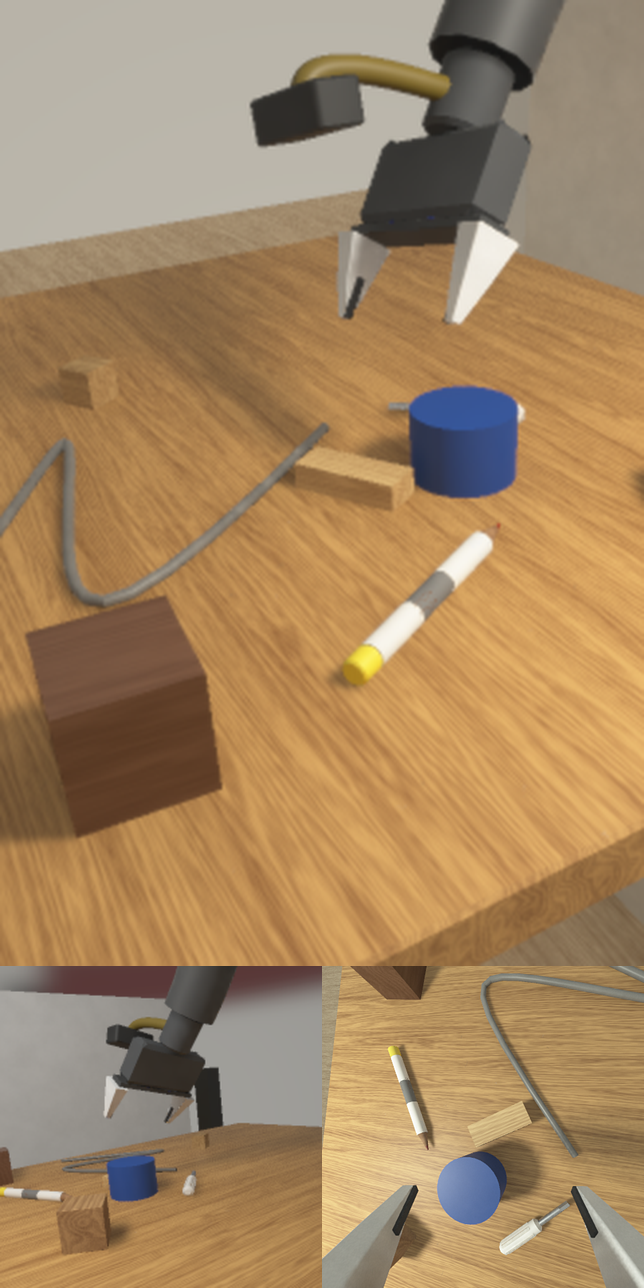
(1) Tell me the distance from the viewpoint to the marker at (408, 1094). [m]
Solution: 0.203 metres
(2) Tell me the distance from the viewpoint to the cylinder at (471, 1187). [m]
Solution: 0.148 metres
(3) Tell me the distance from the viewpoint to pixel (559, 1115). [m]
Solution: 0.167 metres
(4) Tell me the distance from the viewpoint to the screwdriver at (528, 1230). [m]
Solution: 0.161 metres
(5) Tell me the distance from the viewpoint to the block at (500, 1124). [m]
Solution: 0.168 metres
(6) Tell me the distance from the viewpoint to pixel (424, 1265). [m]
Solution: 0.206 metres
(7) Estimate how far from the lens pixel (422, 1154) is. [m]
Solution: 0.209 metres
